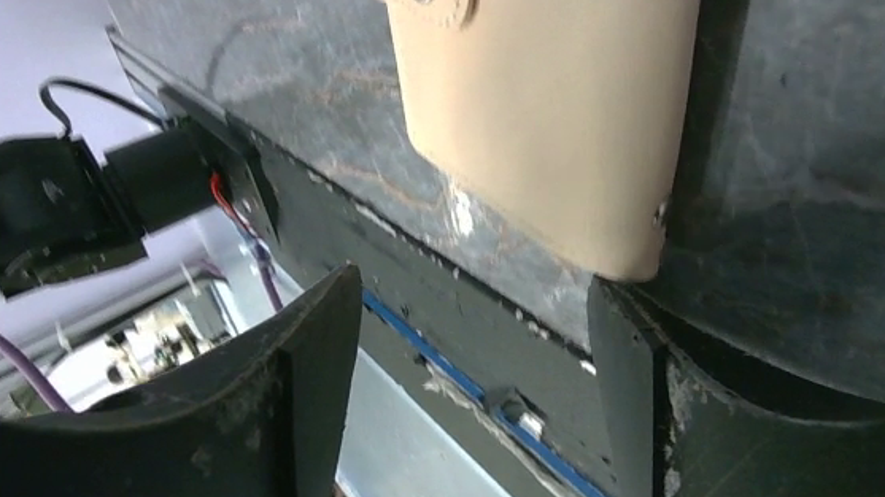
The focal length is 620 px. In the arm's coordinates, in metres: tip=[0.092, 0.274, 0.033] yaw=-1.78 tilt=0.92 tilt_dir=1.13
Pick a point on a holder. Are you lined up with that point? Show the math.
Holder: at (564, 32)
Spot straight below the gripper: (549, 237)
Offset right in the picture ≈ 0.015 m
Offset up in the picture ≈ 0.066 m
Picture right, in the arm's axes = (cos(yaw), sin(yaw)) = (cos(-1.78), sin(-1.78)) = (-0.208, -0.978)
Picture up, in the arm's axes = (-sin(yaw), cos(yaw)) = (0.978, -0.208)
Move = offset right × picture right + offset up × picture up = 0.015 × (-0.208, -0.978) + 0.066 × (0.978, -0.208) = (0.061, -0.028) m
New position = tip + move = (0.092, 0.274) + (0.061, -0.028) = (0.153, 0.246) m
Distance to move = √(0.061² + (-0.028)²) = 0.067 m
Lined up (within 0.02 m)? 0.067 ≥ 0.02, so no
